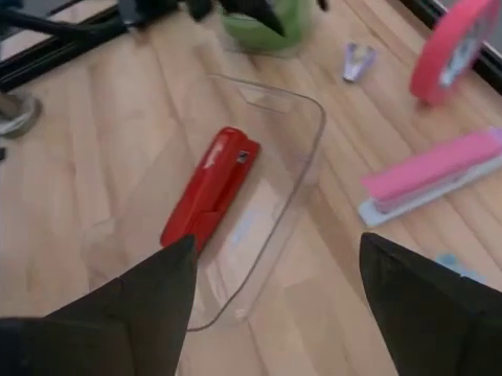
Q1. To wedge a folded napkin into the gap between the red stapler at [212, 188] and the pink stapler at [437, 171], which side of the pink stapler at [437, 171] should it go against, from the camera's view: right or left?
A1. Left

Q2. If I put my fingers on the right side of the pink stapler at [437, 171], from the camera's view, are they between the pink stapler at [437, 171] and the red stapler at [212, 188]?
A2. No

